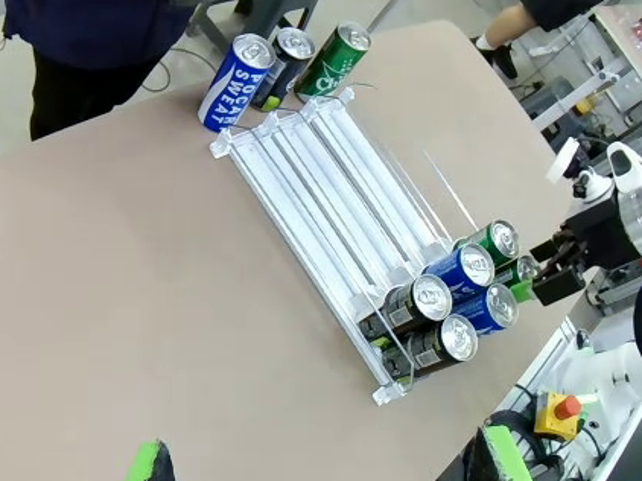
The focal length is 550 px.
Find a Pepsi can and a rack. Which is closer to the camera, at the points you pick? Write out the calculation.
Pepsi can: pixel (250, 57), depth ≈ 57.0 cm
Rack: pixel (362, 230), depth ≈ 71.4 cm
Comparison: 57.0 < 71.4
Closer: Pepsi can
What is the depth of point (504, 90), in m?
1.026
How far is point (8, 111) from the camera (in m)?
1.485
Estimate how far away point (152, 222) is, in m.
0.598
